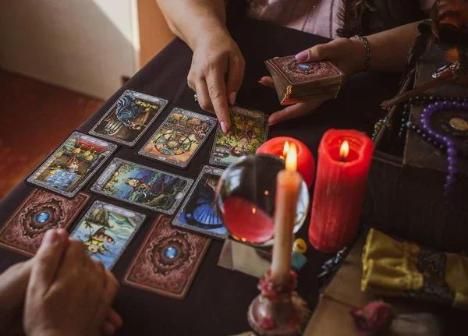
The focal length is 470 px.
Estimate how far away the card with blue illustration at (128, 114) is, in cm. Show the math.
Endpoints: (88, 133), (167, 100)
True size ≈ 19.8 cm
Size in pixels = sqrt((167 - 88)^2 + (133 - 100)^2) = 86 px
Depth = focal length * true size / size in pixels = 470 * 19.8 / 86 = 108.2 cm
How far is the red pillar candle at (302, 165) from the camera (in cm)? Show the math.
Endpoints: (259, 146), (312, 182)
True size ≈ 12.1 cm
Size in pixels = sqrt((312 - 259)^2 + (182 - 146)^2) = 64 px
Depth = focal length * true size / size in pixels = 470 * 12.1 / 64 = 88.9 cm
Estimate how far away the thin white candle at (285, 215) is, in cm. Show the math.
Endpoints: (291, 145), (281, 284)
True size ≈ 18.0 cm
Size in pixels = sqrt((291 - 281)^2 + (284 - 145)^2) = 139 px
Depth = focal length * true size / size in pixels = 470 * 18.0 / 139 = 60.9 cm
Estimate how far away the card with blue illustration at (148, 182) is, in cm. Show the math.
Endpoints: (101, 173), (184, 197)
True size ≈ 17.1 cm
Size in pixels = sqrt((184 - 101)^2 + (197 - 173)^2) = 86 px
Depth = focal length * true size / size in pixels = 470 * 17.1 / 86 = 93.5 cm
